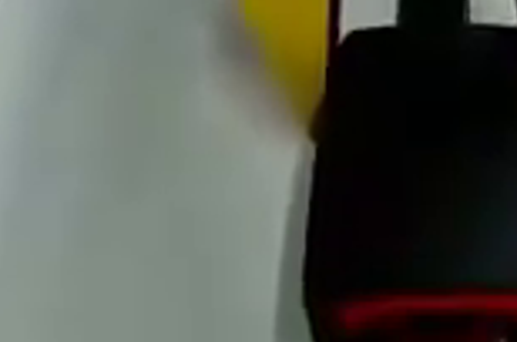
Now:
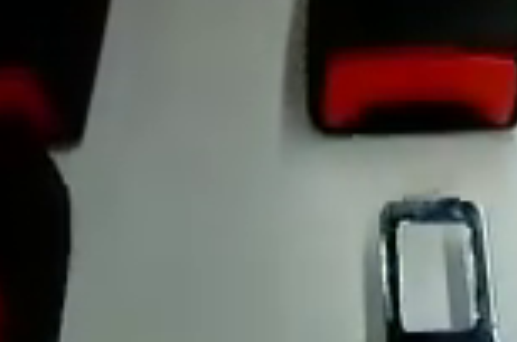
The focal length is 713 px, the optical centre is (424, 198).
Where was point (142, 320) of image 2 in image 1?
out of view
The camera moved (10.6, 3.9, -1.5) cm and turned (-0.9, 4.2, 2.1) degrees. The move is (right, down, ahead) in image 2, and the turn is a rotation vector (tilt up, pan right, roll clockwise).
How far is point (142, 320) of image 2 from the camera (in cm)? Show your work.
Same point in image 1: out of view, so can't triangulate
Estimated depth ~ 14.6 cm
